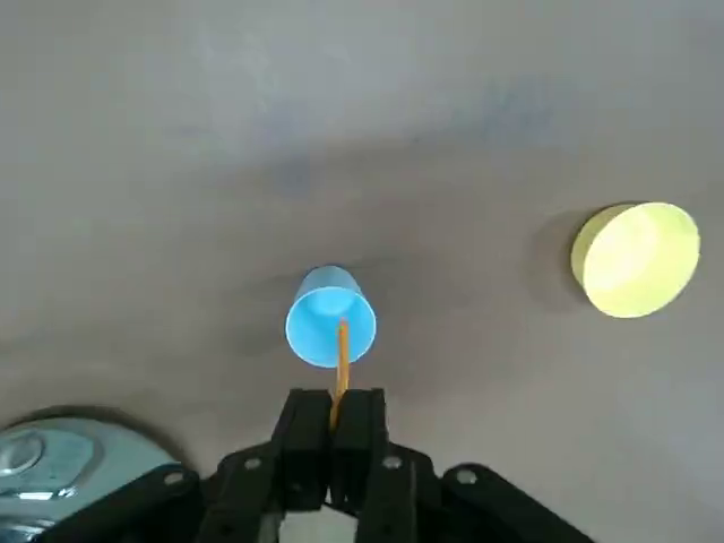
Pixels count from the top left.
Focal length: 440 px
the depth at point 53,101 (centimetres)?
Roughly 36.0 cm from the viewpoint.
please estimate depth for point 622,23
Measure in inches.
That's 15.3 in.
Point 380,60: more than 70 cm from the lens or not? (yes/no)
No.
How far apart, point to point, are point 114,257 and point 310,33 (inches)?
It's about 10.6 in.
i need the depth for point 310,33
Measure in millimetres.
About 363 mm.
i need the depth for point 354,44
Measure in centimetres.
It's 37.0 cm away.
